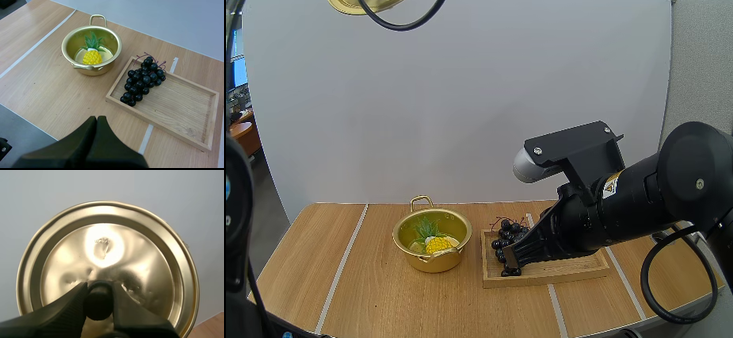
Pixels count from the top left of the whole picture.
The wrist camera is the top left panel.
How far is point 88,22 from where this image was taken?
21.29 inches

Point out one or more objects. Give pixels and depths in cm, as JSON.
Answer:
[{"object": "pineapple", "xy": [91, 56], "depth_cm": 37.1}, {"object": "wooden tray", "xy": [182, 101], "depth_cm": 36.4}]

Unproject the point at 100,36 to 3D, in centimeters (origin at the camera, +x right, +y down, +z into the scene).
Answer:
(-3.9, -15.6, 43.7)

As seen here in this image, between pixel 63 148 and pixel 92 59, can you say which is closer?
pixel 63 148

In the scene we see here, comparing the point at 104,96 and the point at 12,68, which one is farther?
the point at 12,68

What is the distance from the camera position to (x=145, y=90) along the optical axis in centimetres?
33.6

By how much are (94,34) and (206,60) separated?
377mm

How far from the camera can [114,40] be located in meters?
0.409

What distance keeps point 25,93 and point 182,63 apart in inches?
19.15

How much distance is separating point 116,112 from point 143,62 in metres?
0.160

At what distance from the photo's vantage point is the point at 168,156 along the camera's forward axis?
304 mm

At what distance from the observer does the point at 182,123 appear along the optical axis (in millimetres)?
334

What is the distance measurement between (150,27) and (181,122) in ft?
1.098

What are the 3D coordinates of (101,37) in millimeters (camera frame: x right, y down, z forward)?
(-36, -152, 435)

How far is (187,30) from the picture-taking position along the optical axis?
0.426 m

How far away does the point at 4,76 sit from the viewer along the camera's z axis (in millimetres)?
401

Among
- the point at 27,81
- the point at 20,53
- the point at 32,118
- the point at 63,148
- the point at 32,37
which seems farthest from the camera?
the point at 32,37

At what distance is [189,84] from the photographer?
14.97 inches
